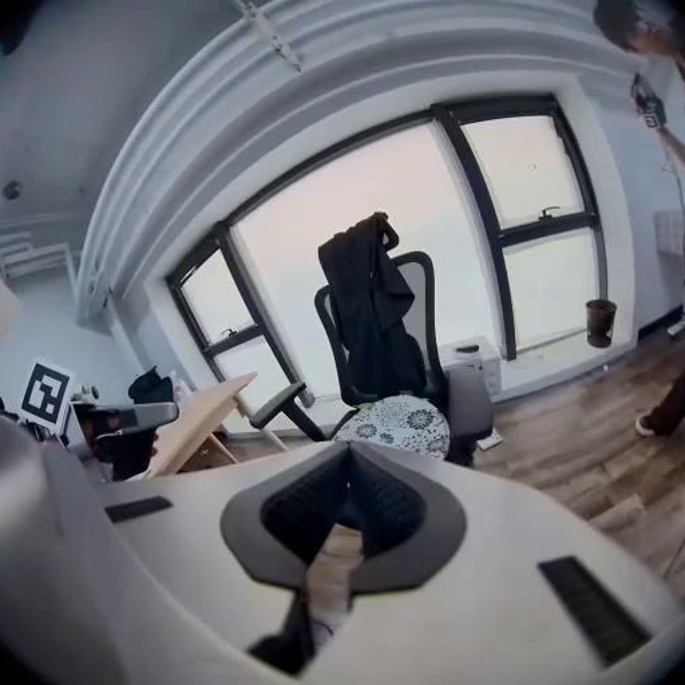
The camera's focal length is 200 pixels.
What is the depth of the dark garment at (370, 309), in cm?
78.3
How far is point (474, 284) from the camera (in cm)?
111.2
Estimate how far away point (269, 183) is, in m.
1.11
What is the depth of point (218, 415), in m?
0.77
